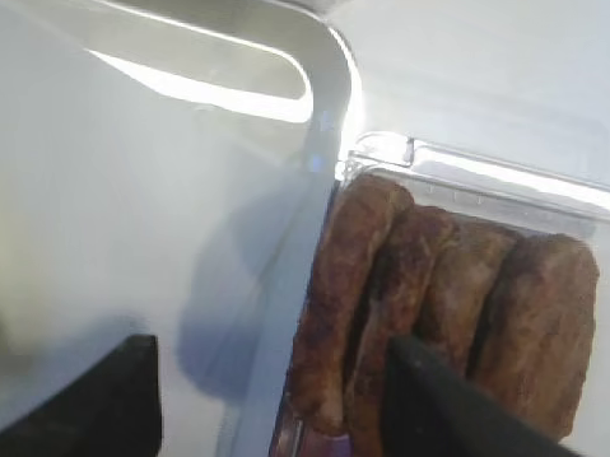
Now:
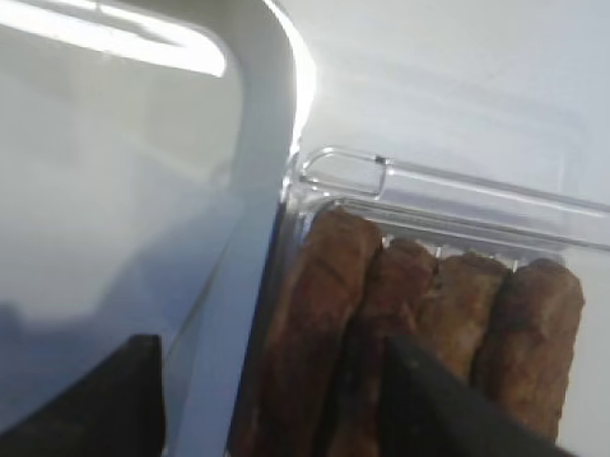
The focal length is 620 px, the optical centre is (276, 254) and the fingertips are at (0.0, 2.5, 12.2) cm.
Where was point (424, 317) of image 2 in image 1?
[444, 259]
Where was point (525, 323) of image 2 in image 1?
[529, 269]
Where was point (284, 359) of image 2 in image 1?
[328, 262]
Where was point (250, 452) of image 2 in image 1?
[302, 328]
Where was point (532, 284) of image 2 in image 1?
[540, 244]
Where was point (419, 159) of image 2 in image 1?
[448, 142]
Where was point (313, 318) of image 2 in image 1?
[350, 235]
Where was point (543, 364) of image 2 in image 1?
[542, 301]
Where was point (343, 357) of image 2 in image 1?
[373, 272]
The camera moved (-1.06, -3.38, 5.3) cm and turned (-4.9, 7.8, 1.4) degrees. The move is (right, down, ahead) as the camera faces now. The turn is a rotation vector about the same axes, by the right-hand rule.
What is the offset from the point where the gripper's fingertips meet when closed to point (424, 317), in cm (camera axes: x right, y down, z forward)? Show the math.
Match in image 1: (444, 259)
Lens distortion: small
With the camera's turn undone = (444, 259) rotated by (4.9, -7.8, -1.4) degrees = (356, 203)
Shift in y = 203 - 317 = -114 px
Pixels from centre = 203 - 254 = -51 px
Depth = (focal length · move down - pixels from centre · move ahead) / shift = (620 · (-3.38) - (-51) · 5.3) / (-114) = (-2095.6 - (-270.3)) / (-114) = -1825.3 / (-114) = 16.0 cm
Right of the camera = (x - centre x) · depth / focal length = (424 - 276) · 16.0 / 620 = 3.8 cm
Down from the camera = (y - centre y) · depth / focal length = (317 - 254) · 16.0 / 620 = 1.6 cm
From the fingertips = (right, down, depth) - fingertips = (3.8, 1.6, 16.0) - (0.0, 2.5, 12.2) = (3.8, -0.9, 3.8) cm
Between the fingers? no
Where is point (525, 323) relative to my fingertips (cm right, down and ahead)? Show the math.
Match in image 1: (529, 269)
Lens distortion: small
With the camera's turn undone = (529, 269) rotated by (4.9, -7.8, -1.4) degrees = (435, 211)
Shift in y = 211 - 323 = -112 px
Pixels from centre = 211 - 254 = -43 px
Depth = (focal length · move down - pixels from centre · move ahead) / shift = (620 · (-3.38) - (-43) · 5.3) / (-112) = (-2095.6 - (-227.9)) / (-112) = -1867.7 / (-112) = 16.7 cm
Right of the camera = (x - centre x) · depth / focal length = (525 - 276) · 16.7 / 620 = 6.7 cm
Down from the camera = (y - centre y) · depth / focal length = (323 - 254) · 16.7 / 620 = 1.9 cm
From the fingertips = (right, down, depth) - fingertips = (6.7, 1.9, 16.7) - (0.0, 2.5, 12.2) = (6.7, -0.6, 4.5) cm
Between the fingers? no
